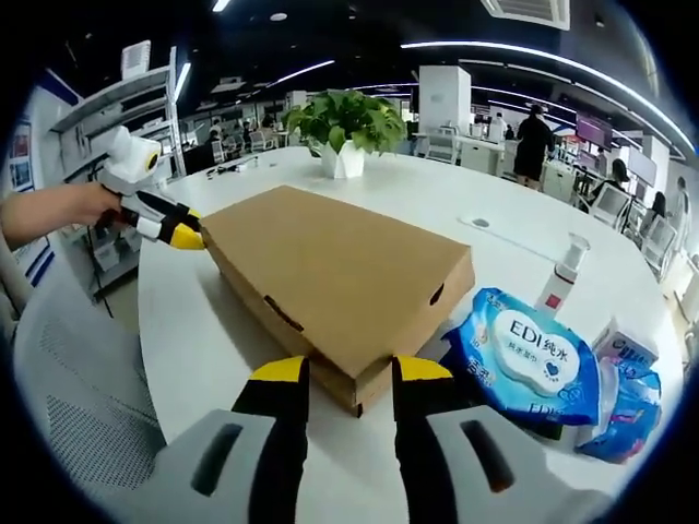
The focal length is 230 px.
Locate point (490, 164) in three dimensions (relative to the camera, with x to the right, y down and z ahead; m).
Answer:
(1.825, -1.219, 2.407)

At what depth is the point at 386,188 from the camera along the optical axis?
2.019 feet

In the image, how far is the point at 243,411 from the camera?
0.06 meters

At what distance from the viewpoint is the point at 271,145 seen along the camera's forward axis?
499.4 centimetres

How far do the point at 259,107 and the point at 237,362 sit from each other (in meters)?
7.37

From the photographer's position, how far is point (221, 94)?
14.823 feet

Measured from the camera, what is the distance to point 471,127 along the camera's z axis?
4.37 m

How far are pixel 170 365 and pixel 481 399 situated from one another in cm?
30.4

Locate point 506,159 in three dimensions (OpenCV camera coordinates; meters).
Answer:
(2.000, -1.261, 2.261)

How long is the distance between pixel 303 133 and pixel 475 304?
64.5 centimetres

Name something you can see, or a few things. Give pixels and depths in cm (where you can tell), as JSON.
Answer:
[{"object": "spray bottle", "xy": [559, 272]}, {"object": "box", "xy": [328, 268], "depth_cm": 16.1}]

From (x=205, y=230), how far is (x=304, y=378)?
0.740 feet

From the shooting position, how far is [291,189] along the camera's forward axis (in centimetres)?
31.3

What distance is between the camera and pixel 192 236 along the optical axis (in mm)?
234

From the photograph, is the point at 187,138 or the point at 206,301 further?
the point at 187,138

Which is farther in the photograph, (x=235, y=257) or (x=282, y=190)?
(x=282, y=190)

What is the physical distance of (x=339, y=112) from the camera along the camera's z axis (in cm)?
54.2

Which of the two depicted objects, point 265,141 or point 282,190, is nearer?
point 282,190
